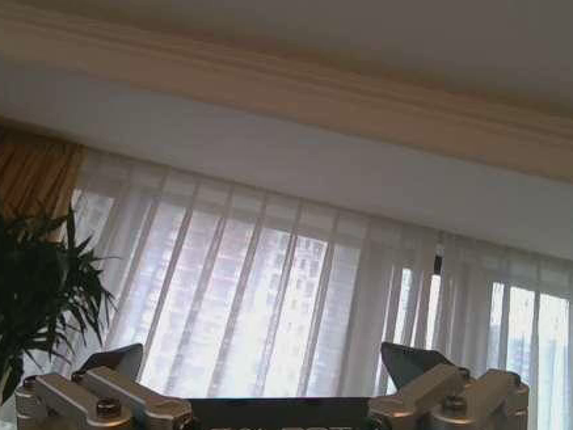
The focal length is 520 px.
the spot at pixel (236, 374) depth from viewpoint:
241.2 cm
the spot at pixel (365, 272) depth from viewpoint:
269.2 cm
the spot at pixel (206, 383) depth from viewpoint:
238.1 cm
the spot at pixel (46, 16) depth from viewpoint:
198.4 cm
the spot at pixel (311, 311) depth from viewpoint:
257.6 cm
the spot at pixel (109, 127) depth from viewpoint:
234.3 cm
